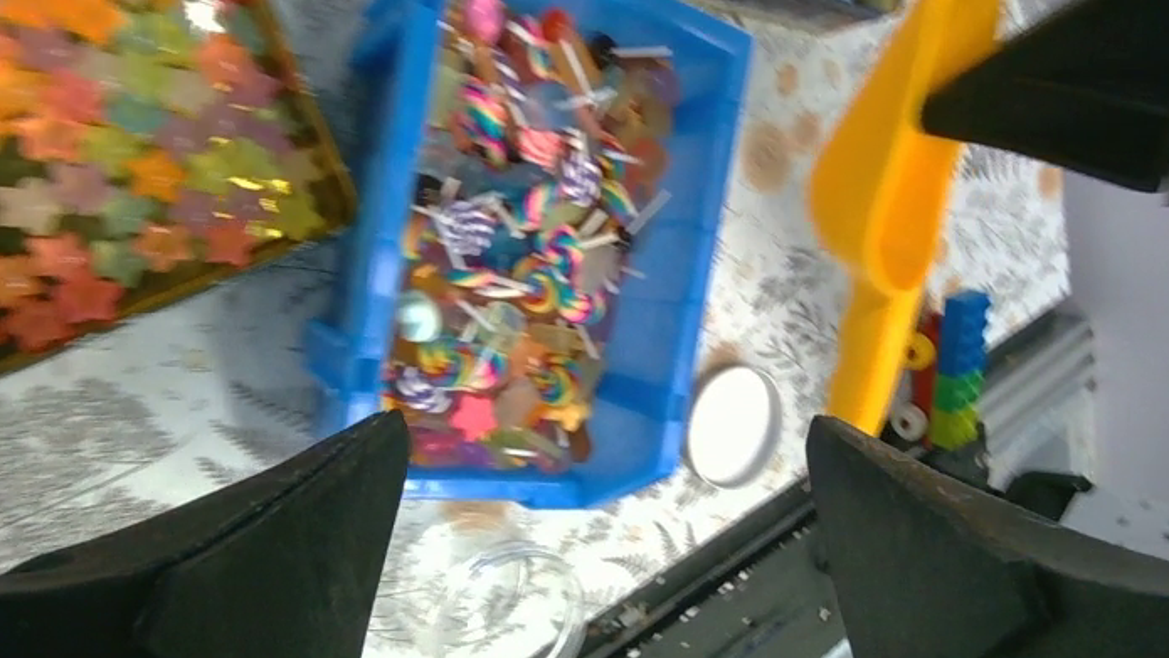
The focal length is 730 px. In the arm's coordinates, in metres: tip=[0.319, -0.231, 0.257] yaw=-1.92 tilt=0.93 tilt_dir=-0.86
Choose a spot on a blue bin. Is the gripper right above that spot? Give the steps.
Blue bin: at (655, 387)
Going straight down, the gripper lands at: (334, 331)
Offset right in the picture: about 0.122 m
Offset up in the picture: about -0.024 m
Picture right, in the arm's axes = (cos(yaw), sin(yaw)) = (cos(-1.92), sin(-1.92)) = (-0.342, -0.940)
Picture up, in the arm's axes = (-sin(yaw), cos(yaw)) = (0.940, -0.342)
Move = offset right * picture right + offset up * picture up = 0.122 * (-0.342, -0.940) + (-0.024) * (0.940, -0.342) = (-0.064, -0.106) m
Target = tip + move = (0.319, -0.231) + (-0.064, -0.106) = (0.255, -0.337) m
Length of the move = sqrt((-0.064)^2 + (-0.106)^2) = 0.124 m
Lined up (within 0.02 m)? 0.124 >= 0.02, so no
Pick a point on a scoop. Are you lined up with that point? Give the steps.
Scoop: at (883, 170)
Going straight down, the gripper lands at: (334, 331)
Offset right in the picture: about 0.129 m
Offset up in the picture: about 0.065 m
Picture right, in the arm's axes = (cos(yaw), sin(yaw)) = (cos(-1.92), sin(-1.92)) = (-0.342, -0.940)
Picture up, in the arm's axes = (-sin(yaw), cos(yaw)) = (0.940, -0.342)
Move = offset right * picture right + offset up * picture up = 0.129 * (-0.342, -0.940) + 0.065 * (0.940, -0.342) = (0.017, -0.143) m
Target = tip + move = (0.319, -0.231) + (0.017, -0.143) = (0.336, -0.374) m
Length of the move = sqrt(0.017^2 + (-0.143)^2) = 0.144 m
Lined up (within 0.02 m)? 0.144 >= 0.02, so no
